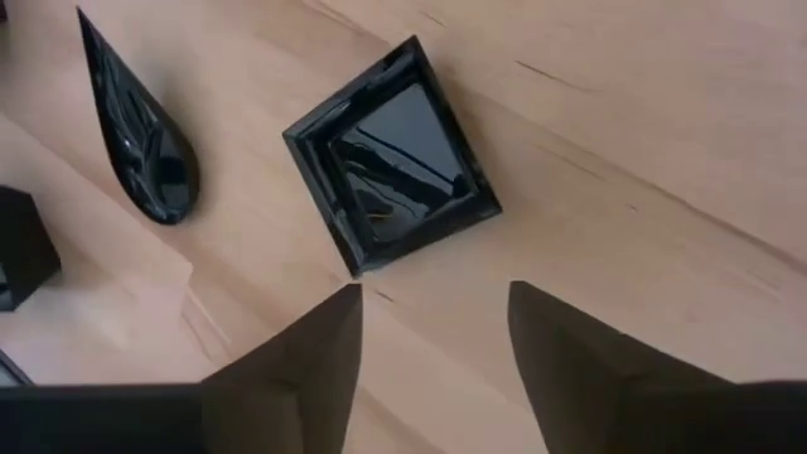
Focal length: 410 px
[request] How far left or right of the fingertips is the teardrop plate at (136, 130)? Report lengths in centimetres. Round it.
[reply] 13cm left or so.
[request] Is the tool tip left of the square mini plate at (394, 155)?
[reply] No
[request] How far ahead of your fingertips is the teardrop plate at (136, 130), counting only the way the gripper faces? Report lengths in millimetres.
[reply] The teardrop plate at (136, 130): 96mm.
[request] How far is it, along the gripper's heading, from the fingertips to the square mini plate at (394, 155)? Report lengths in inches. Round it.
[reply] Approx. 2in.
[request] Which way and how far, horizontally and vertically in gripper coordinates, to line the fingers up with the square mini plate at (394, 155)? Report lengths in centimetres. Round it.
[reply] You'd move 1cm left and 3cm up.
